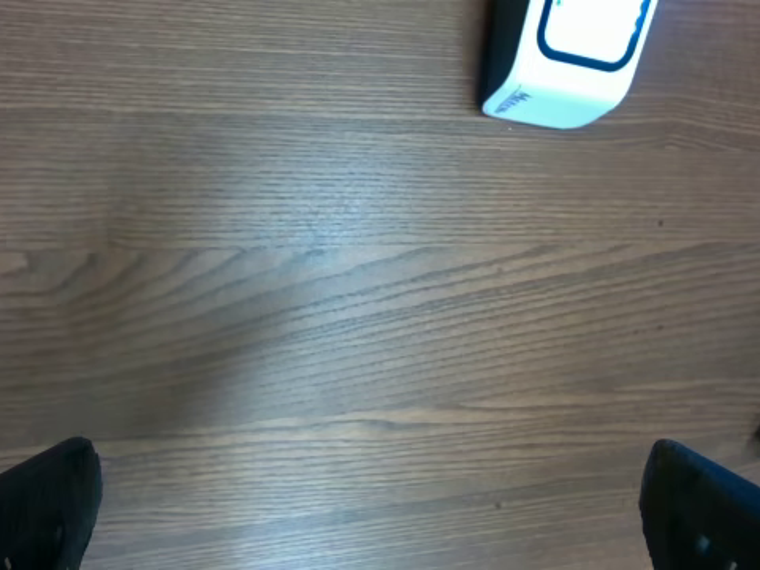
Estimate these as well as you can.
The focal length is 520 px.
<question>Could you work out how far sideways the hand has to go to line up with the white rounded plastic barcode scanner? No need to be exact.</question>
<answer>Right: 13 cm</answer>
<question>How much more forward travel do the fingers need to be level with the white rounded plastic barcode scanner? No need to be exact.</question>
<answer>29 cm</answer>
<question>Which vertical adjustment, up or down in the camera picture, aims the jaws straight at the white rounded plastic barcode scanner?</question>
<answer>Up</answer>
